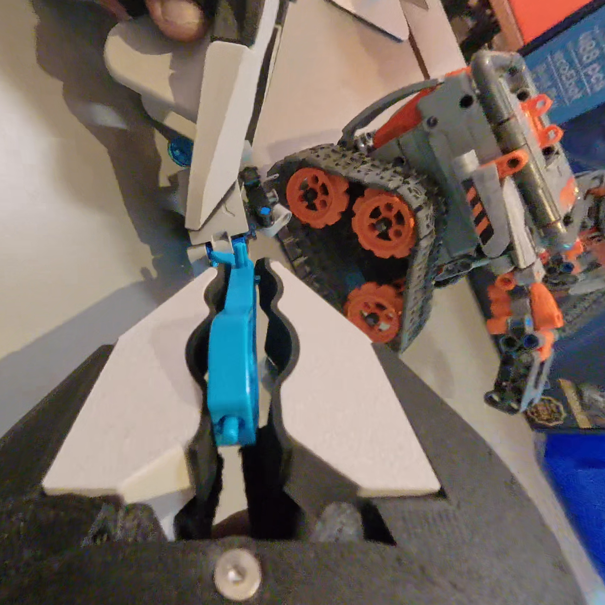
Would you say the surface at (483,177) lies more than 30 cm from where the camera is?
no
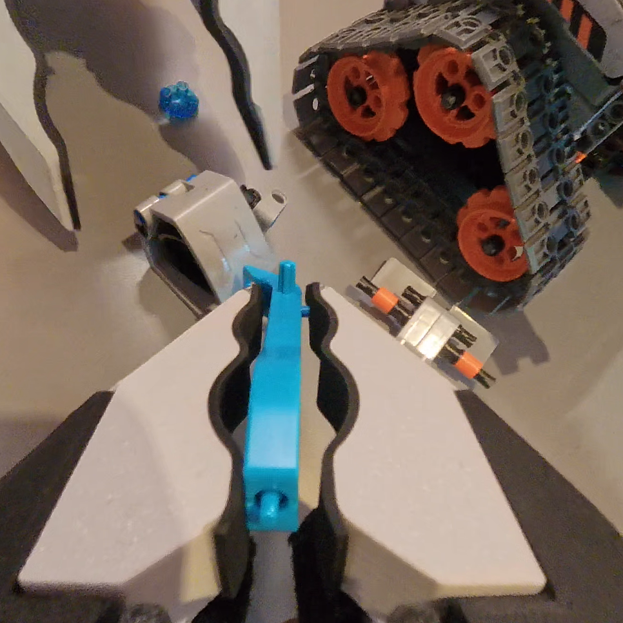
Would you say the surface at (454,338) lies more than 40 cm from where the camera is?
no
